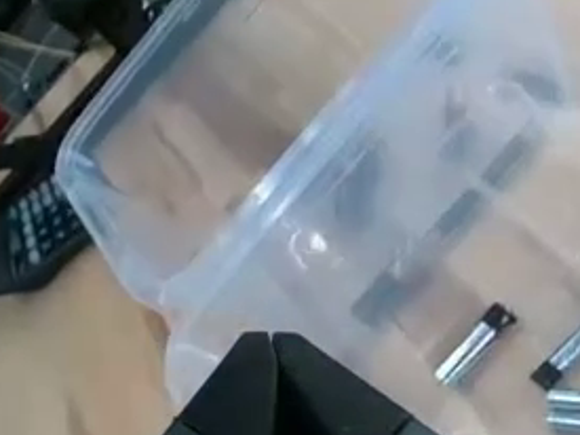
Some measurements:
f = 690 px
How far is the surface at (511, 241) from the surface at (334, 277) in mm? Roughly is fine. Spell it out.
One hundred nine millimetres
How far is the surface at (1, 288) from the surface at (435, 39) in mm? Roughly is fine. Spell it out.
Four hundred seventy-three millimetres
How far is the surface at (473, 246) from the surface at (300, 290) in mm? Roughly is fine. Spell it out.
One hundred fourteen millimetres
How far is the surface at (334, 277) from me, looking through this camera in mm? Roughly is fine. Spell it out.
Four hundred thirty-eight millimetres
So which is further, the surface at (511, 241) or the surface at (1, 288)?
The surface at (1, 288)
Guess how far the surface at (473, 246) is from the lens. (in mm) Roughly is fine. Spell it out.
Three hundred ninety-four millimetres
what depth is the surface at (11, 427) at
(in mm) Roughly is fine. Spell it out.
Five hundred fifty-two millimetres
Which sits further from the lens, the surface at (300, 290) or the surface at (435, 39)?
The surface at (300, 290)
